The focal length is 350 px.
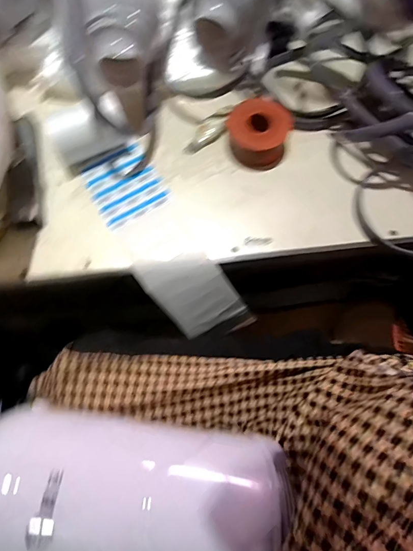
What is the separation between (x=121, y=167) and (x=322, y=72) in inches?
15.63

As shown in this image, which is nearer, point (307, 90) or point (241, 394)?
point (241, 394)

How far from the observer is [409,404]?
25.8 cm

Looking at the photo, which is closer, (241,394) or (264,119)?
(241,394)

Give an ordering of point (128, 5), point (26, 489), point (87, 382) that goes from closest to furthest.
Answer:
point (26, 489) → point (87, 382) → point (128, 5)

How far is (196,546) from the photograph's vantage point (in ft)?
1.113

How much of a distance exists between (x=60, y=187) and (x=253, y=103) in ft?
1.105

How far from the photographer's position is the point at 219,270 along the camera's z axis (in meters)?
0.536

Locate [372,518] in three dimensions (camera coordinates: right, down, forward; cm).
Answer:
(10.5, 15.4, 23.7)

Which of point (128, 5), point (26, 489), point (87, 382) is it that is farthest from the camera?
point (128, 5)

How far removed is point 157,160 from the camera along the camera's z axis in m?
0.578

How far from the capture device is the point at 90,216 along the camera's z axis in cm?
55.1

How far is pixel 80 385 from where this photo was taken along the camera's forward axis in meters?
0.425

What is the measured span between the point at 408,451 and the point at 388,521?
42 millimetres

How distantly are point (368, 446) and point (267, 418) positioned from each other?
196 mm

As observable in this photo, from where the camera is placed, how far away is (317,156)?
0.580 metres

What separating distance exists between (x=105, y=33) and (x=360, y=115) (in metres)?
0.390

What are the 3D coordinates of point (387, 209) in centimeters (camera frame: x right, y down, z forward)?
(27.7, -10.3, 55.1)

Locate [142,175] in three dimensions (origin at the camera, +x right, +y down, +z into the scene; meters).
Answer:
(-0.107, -0.167, 0.574)

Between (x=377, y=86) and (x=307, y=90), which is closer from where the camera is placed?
(x=377, y=86)

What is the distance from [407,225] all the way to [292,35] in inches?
15.31

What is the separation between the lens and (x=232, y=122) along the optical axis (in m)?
0.543

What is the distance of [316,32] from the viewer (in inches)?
22.85
